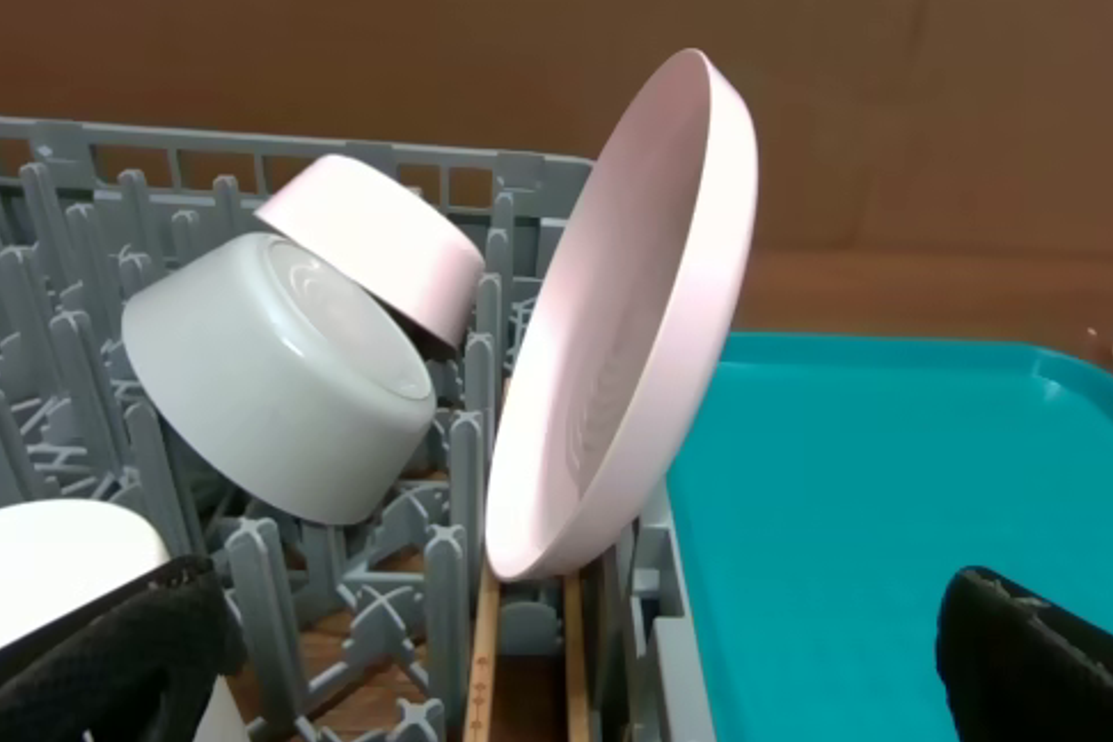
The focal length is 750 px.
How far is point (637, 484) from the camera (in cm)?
18.0
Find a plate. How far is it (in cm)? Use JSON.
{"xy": [619, 310], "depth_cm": 30.3}
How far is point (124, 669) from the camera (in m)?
0.075
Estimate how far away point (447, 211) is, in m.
0.470
